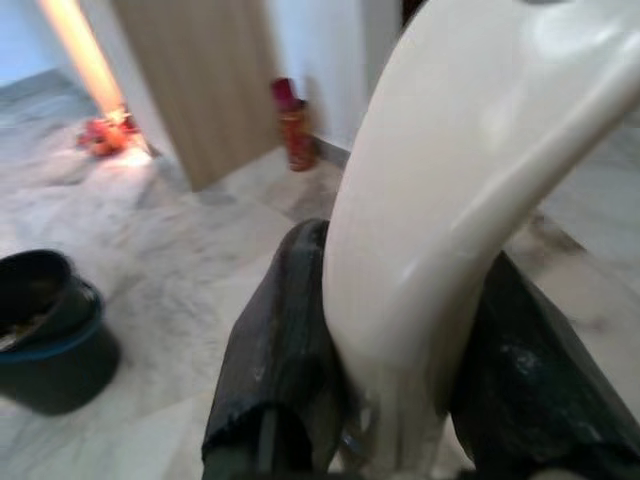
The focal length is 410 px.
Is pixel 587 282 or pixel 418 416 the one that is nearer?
pixel 418 416

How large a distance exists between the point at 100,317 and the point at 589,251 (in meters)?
1.142

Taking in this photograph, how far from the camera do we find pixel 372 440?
70 mm

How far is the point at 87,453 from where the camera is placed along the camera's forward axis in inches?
32.76

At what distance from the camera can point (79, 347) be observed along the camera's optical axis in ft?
2.721

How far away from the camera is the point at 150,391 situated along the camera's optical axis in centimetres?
90.0

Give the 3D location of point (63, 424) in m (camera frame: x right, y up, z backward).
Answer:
(-0.559, -0.414, -0.880)

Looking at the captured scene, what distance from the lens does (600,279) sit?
0.915 meters

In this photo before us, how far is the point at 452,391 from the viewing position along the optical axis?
2.65 inches

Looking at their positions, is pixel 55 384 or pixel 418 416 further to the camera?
pixel 55 384

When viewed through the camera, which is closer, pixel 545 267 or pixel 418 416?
pixel 418 416

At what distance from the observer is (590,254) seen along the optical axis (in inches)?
38.30

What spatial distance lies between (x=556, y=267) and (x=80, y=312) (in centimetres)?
106.4

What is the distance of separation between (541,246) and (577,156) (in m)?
1.088

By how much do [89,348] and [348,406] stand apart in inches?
37.32

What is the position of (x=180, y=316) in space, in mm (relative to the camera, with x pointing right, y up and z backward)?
(-357, -209, -1032)

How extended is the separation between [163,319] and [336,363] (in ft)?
3.509

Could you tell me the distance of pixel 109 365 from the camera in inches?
36.17

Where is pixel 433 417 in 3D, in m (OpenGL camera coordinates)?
(0.019, -0.031, -0.069)

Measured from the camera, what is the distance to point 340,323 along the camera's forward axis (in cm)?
6.0

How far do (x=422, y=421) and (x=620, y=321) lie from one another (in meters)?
0.991
